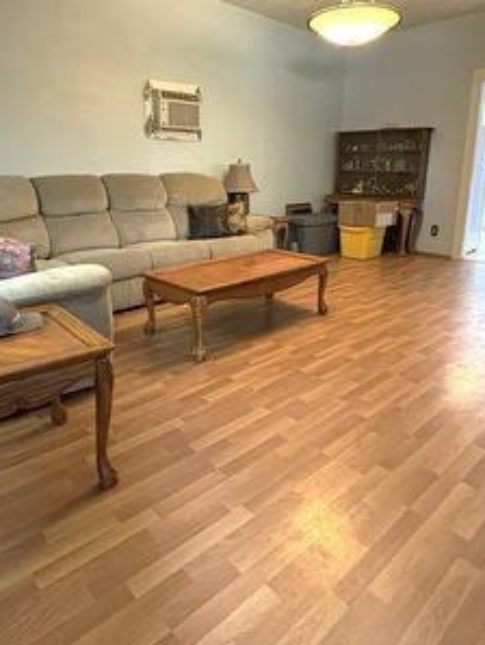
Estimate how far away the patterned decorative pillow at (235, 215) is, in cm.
418.4
